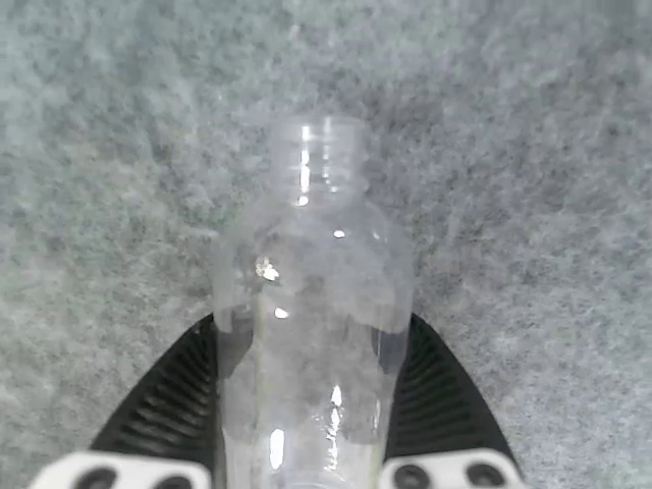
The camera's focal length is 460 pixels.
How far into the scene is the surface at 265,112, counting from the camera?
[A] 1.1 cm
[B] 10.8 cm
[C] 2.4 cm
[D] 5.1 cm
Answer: [B] 10.8 cm
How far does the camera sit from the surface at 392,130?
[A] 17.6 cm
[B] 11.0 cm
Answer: [B] 11.0 cm
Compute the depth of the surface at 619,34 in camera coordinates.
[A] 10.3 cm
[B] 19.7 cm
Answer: [A] 10.3 cm
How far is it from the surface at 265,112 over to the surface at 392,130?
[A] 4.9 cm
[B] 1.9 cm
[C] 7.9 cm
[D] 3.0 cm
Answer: [D] 3.0 cm
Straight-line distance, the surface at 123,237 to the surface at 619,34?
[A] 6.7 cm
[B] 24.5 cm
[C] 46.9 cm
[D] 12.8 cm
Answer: [D] 12.8 cm
